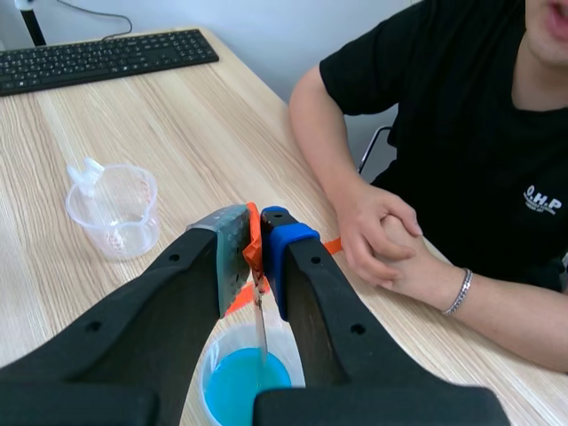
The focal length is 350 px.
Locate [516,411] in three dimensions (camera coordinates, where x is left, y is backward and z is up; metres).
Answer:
(-0.257, -0.387, -0.226)

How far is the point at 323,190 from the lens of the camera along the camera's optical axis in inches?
21.82

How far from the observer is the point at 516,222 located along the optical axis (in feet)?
1.722

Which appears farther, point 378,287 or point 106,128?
point 106,128

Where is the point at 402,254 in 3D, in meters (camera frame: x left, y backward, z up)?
(-0.135, -0.416, -0.051)

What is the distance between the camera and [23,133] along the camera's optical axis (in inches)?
20.93

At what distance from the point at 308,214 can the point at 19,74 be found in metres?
0.555

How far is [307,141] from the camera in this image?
56.9cm

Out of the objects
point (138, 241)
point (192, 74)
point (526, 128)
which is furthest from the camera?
point (192, 74)

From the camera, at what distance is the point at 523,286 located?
0.431 m

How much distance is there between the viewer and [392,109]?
828 mm

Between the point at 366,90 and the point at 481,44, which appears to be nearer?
the point at 481,44

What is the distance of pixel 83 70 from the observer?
0.631 meters

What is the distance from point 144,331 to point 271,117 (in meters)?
0.617

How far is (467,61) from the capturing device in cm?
48.2

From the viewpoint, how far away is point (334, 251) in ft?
1.592

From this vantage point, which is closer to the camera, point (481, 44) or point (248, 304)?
point (248, 304)

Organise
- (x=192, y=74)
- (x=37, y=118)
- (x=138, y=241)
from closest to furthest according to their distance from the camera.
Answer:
1. (x=138, y=241)
2. (x=37, y=118)
3. (x=192, y=74)

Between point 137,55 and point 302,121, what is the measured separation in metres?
0.376

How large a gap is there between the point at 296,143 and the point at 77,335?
577mm

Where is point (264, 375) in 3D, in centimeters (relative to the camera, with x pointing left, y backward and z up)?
(2.5, -35.1, -16.7)

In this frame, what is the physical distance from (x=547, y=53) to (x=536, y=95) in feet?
0.226

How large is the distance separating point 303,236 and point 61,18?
3.493ft
